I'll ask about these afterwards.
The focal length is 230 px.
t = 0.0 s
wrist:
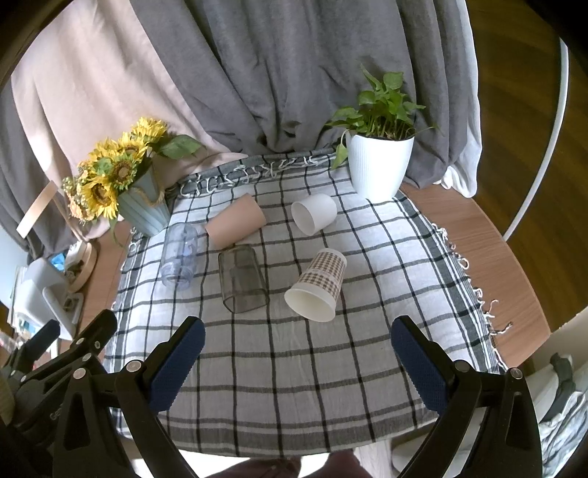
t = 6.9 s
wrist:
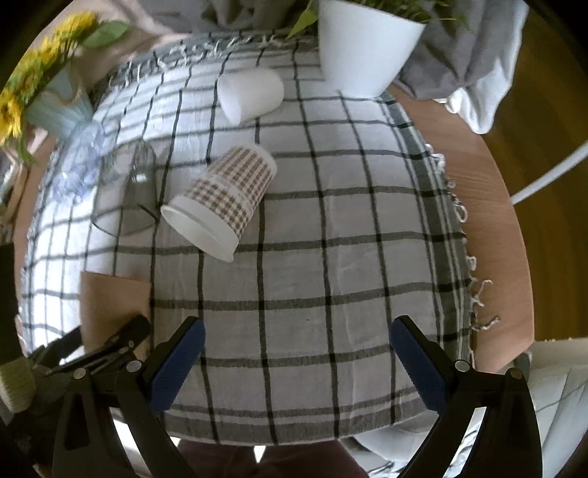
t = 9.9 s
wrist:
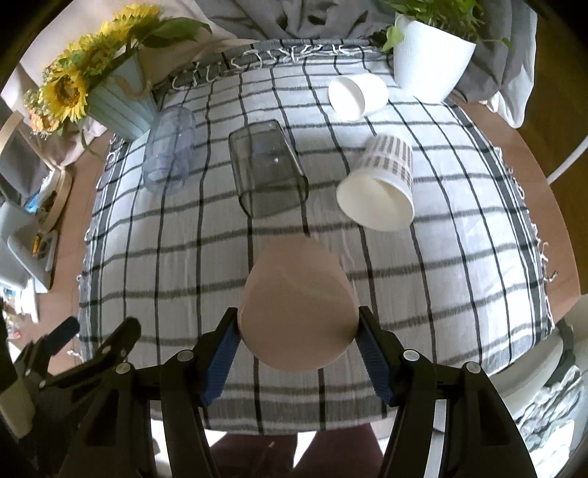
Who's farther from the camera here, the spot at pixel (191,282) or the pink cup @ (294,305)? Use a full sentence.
Of the pair the spot at pixel (191,282) and the pink cup @ (294,305), the one farther out is the spot at pixel (191,282).
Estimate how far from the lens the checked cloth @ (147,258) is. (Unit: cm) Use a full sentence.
The camera is separated from the checked cloth @ (147,258) by 23.9 cm.
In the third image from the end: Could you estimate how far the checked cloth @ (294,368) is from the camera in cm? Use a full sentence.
The range from the camera to the checked cloth @ (294,368) is 28.5 cm.
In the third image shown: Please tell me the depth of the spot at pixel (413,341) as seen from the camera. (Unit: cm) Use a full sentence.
From where the picture was taken, the spot at pixel (413,341) is about 18.8 cm away.
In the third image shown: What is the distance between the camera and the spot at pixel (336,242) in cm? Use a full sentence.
Relative to the camera, the spot at pixel (336,242) sits at a depth of 22.5 cm.
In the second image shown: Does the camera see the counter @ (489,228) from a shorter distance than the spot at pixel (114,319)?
No
